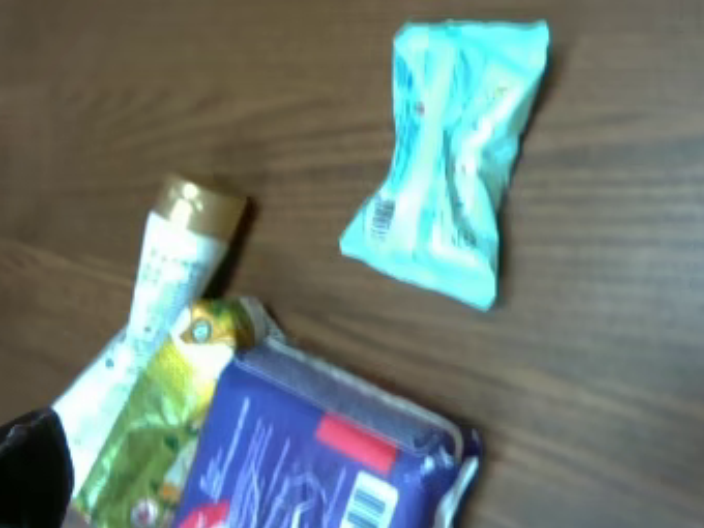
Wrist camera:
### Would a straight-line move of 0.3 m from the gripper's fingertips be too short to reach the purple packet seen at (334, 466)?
Nope.

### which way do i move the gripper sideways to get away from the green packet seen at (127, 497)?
Right.

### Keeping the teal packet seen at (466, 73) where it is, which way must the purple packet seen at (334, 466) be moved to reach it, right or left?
Right.

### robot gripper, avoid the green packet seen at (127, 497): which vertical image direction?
Up.

